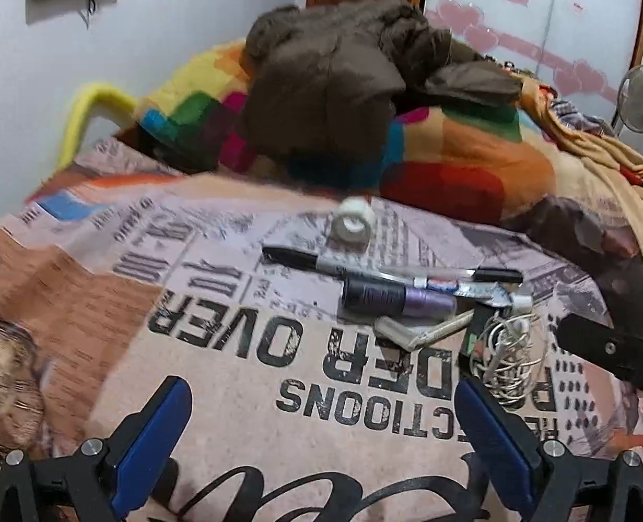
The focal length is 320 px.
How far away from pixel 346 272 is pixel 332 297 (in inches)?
0.96

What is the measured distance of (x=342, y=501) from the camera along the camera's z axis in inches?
5.53

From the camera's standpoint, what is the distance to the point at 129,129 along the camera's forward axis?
55.0 cm

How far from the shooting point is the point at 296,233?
30.4 cm

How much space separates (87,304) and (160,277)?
0.245 ft

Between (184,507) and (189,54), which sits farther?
(189,54)

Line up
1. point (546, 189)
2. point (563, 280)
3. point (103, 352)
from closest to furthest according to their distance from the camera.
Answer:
point (103, 352)
point (563, 280)
point (546, 189)

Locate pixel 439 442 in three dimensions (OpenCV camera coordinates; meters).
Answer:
(0.074, 0.112, 0.167)

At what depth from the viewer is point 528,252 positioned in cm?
31.6

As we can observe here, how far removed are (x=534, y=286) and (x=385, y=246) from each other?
0.163 meters

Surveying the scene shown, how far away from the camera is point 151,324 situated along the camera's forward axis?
0.715 feet

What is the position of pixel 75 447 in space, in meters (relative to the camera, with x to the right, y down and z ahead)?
(-0.171, 0.123, 0.142)

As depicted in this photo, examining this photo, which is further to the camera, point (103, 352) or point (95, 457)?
point (103, 352)

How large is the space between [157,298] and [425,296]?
0.212 meters

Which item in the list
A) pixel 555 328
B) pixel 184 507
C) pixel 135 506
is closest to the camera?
pixel 135 506

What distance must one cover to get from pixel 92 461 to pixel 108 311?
0.204 metres

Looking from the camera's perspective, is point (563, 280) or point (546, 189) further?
point (546, 189)

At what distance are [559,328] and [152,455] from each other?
181 millimetres

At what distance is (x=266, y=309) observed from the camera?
0.773 feet

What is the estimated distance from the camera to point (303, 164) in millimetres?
453

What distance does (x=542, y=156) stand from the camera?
39.1cm

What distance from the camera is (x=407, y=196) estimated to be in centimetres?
42.5

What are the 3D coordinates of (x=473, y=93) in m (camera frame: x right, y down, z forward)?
(0.226, -0.257, 0.397)
